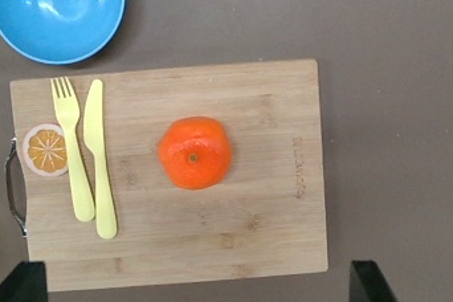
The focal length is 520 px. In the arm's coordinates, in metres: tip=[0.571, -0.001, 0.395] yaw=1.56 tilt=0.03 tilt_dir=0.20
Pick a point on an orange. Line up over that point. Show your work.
Orange: pixel (194, 151)
Spot straight below the gripper: (220, 95)
Gap right in the image: about -0.026 m
Gap up in the image: about -0.044 m
Image right, in the arm's axes = (cos(yaw), sin(yaw)) = (cos(1.56), sin(1.56)) = (0.011, 1.000)
Image up, in the arm's axes = (-sin(yaw), cos(yaw)) = (-1.000, 0.011)
Move = gap right * image right + gap up * image up = -0.026 * (0.011, 1.000) + (-0.044) * (-1.000, 0.011) = (0.044, -0.026) m
New position = tip + move = (0.571, -0.001) + (0.044, -0.026) = (0.615, -0.027) m
Length of the move = sqrt(0.044^2 + (-0.026)^2) = 0.051 m
Lined up before the move (within 0.02 m)? 0.051 >= 0.02, so no
